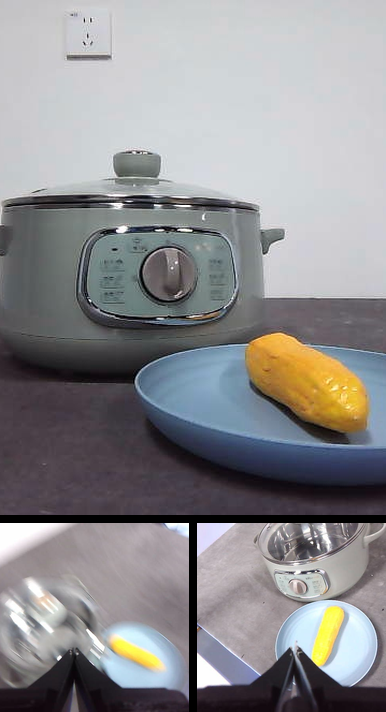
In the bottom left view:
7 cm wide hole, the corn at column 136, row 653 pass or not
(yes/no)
Yes.
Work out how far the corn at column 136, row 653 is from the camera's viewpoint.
46.3 cm from the camera.
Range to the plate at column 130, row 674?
I'd estimate 45.3 cm.
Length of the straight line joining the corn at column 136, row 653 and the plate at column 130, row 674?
Roughly 5.5 cm in a straight line.
